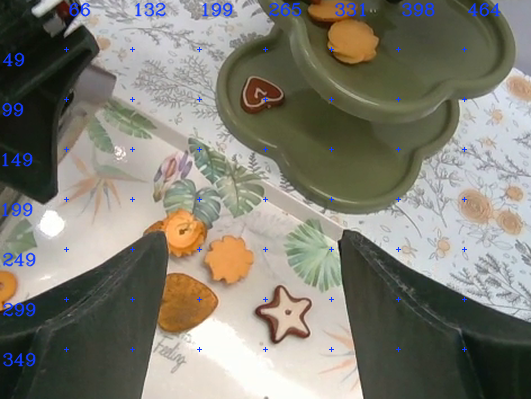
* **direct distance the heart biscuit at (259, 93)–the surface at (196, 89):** 0.072 m
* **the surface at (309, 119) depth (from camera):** 0.496 m
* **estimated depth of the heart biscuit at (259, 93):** 0.488 m
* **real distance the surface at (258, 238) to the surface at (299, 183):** 0.074 m
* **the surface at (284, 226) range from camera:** 0.436 m
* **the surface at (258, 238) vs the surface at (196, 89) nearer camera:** The surface at (258, 238)
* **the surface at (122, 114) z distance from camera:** 0.461 m
